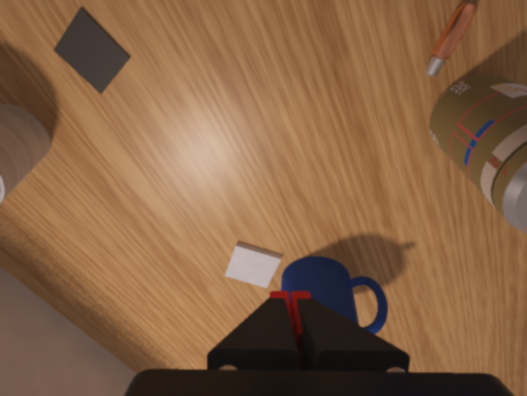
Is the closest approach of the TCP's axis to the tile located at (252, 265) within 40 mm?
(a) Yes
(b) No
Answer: (b) No
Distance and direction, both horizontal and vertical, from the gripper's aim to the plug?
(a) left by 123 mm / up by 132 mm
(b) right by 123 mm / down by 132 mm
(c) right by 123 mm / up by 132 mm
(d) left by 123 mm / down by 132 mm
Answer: (c) right by 123 mm / up by 132 mm
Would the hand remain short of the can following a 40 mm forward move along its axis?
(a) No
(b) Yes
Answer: (b) Yes
